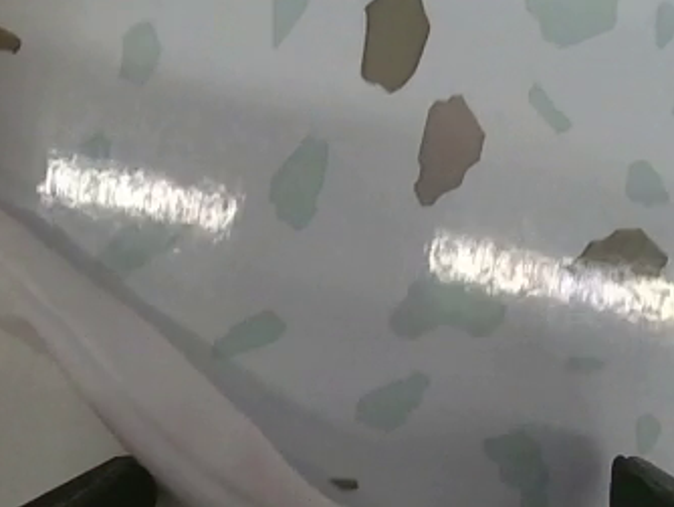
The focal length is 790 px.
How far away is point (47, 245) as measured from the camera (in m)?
0.154

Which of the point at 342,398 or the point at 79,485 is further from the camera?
the point at 342,398

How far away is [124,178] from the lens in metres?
0.153

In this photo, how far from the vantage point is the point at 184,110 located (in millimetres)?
153

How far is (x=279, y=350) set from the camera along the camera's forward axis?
6.01 inches

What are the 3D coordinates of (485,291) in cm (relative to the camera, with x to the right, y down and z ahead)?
(2.9, 0.7, 15.1)

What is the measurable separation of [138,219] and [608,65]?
94 mm

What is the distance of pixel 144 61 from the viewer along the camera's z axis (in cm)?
15.3

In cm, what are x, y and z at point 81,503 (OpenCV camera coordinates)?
(-3.8, 3.7, 11.8)

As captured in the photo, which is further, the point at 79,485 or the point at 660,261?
the point at 660,261

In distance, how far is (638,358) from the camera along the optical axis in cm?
15.0

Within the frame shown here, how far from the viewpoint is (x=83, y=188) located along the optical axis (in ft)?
0.504

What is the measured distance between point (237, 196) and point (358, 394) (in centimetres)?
4.4

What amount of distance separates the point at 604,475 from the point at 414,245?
0.060 meters

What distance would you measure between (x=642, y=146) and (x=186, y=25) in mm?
89

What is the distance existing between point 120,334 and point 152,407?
1.5cm

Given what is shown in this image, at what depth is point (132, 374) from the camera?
0.490 feet

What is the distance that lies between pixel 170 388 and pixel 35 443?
0.029 m

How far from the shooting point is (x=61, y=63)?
15.4cm

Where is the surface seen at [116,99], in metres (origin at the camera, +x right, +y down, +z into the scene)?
(-0.040, -0.028, 0.153)
